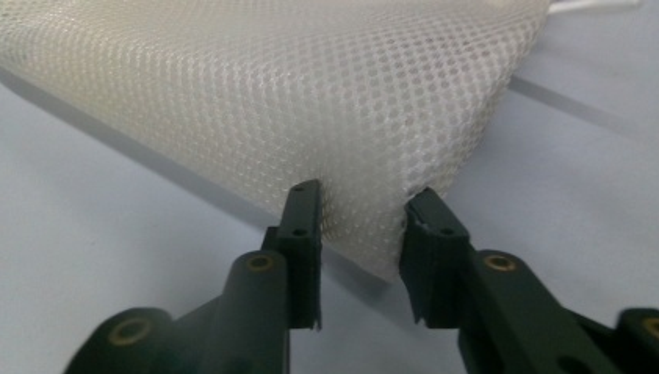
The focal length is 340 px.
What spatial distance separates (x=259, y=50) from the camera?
0.136 m

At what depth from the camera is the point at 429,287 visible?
74 millimetres

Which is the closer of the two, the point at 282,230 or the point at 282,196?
the point at 282,230

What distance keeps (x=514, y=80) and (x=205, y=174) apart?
0.152 metres

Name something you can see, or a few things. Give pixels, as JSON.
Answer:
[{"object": "mesh", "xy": [271, 94]}]

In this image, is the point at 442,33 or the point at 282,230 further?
the point at 442,33

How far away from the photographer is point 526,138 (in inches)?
5.91

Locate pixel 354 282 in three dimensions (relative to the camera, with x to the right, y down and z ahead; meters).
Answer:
(0.009, 0.033, 0.117)

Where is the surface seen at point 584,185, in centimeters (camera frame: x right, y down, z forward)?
(10.4, -0.1, 13.9)

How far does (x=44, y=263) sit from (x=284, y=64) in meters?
0.116

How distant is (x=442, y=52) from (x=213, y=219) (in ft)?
0.345

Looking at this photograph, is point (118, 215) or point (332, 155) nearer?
point (332, 155)

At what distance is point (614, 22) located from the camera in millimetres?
186

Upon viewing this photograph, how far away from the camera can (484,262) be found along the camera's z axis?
6.8 centimetres

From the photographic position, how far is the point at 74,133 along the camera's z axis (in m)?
0.153

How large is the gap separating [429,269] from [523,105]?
0.124 m

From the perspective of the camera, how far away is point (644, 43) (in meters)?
0.178

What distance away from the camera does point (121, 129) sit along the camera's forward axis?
0.499 feet
